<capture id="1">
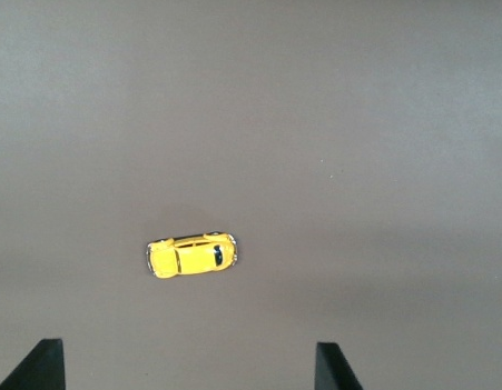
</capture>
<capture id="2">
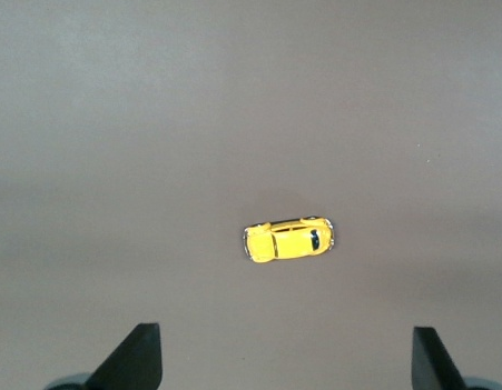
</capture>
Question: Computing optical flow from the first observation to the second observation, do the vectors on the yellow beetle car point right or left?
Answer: right

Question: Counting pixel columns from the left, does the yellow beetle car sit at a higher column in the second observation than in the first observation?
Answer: yes

